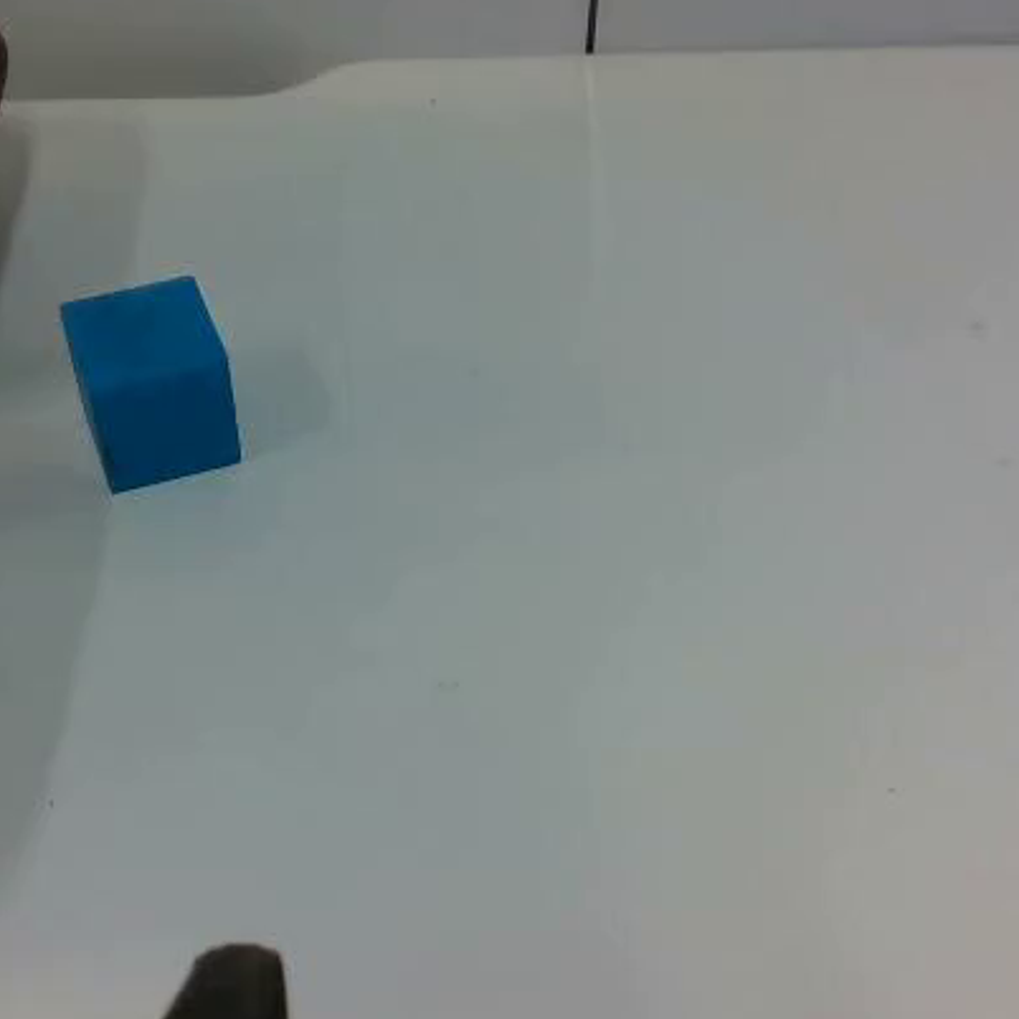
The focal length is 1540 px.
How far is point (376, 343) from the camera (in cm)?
59.6
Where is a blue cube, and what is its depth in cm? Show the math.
Location: (150, 381)
Edges: (132, 288), (179, 478)
Span in the image = √((179 - 132)² + (478 - 288)²) = 196 px
Actual span ≈ 6.8 cm
Distance from the camera = focal length × actual span / span in the image = 1540 × 6.8 / 196 = 53.4 cm
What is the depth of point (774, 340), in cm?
58.9
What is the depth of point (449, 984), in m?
0.420
